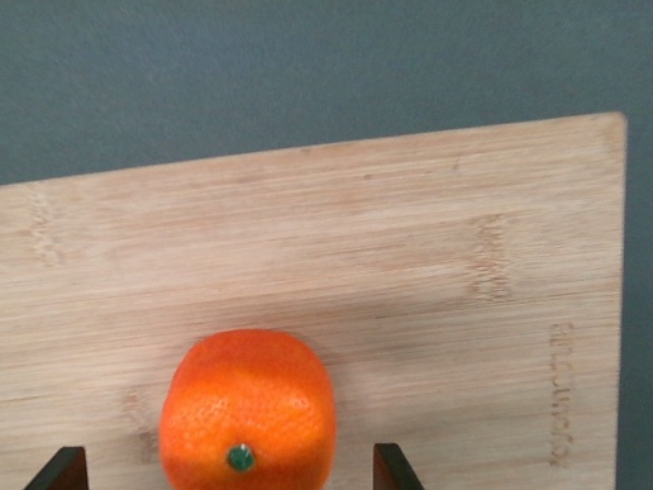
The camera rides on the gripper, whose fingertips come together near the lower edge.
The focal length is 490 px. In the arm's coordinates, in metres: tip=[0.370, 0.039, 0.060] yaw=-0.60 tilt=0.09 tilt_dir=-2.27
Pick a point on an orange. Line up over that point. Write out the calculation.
Orange: pixel (247, 431)
Going straight down, the gripper lands at: (232, 477)
Gap right in the picture ≈ 0.005 m
Gap up in the picture ≈ 0.017 m
Picture right, in the arm's axes = (cos(yaw), sin(yaw)) = (cos(-0.60), sin(-0.60)) = (0.825, -0.565)
Picture up, in the arm's axes = (-sin(yaw), cos(yaw)) = (0.565, 0.825)
Move = gap right × picture right + gap up × picture up = 0.005 × (0.825, -0.565) + 0.017 × (0.565, 0.825) = (0.014, 0.011) m
Goal = tip + move = (0.370, 0.039) + (0.014, 0.011) = (0.384, 0.050) m
Distance to move = √(0.014² + 0.011²) = 0.018 m
Lined up before moving (within 0.02 m)? 0.018 < 0.02, so yes
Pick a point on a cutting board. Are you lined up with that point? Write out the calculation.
Cutting board: pixel (443, 263)
Going straight down, the gripper lands at: (232, 477)
Gap right in the picture ≈ 0.086 m
Gap up in the picture ≈ 0.065 m
Picture right, in the arm's axes = (cos(yaw), sin(yaw)) = (cos(-0.60), sin(-0.60)) = (0.825, -0.565)
Picture up, in the arm's axes = (-sin(yaw), cos(yaw)) = (0.565, 0.825)
Move = gap right × picture right + gap up × picture up = 0.086 × (0.825, -0.565) + 0.065 × (0.565, 0.825) = (0.108, 0.005) m
Goal = tip + move = (0.370, 0.039) + (0.108, 0.005) = (0.478, 0.044) m
Distance to move = √(0.108² + 0.005²) = 0.108 m
Lined up (within 0.02 m)? 0.108 ≥ 0.02, so no
